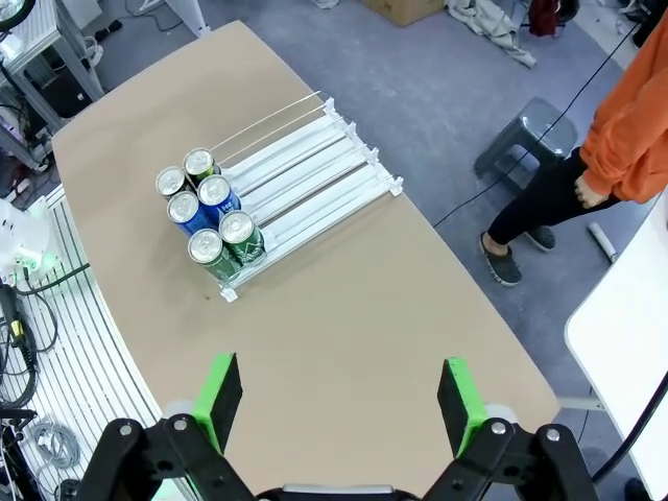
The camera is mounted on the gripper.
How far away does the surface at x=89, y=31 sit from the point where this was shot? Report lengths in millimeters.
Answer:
Around 2023 millimeters.
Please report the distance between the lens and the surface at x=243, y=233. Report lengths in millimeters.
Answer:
The camera is 529 millimeters from the surface at x=243, y=233.
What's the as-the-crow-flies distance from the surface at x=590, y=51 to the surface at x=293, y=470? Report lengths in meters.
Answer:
Roughly 3.194 meters.
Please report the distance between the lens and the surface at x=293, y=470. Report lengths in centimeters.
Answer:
That's 56.4 centimeters.
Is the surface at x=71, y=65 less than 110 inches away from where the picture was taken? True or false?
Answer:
true
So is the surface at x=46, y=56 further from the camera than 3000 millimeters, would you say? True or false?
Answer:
false
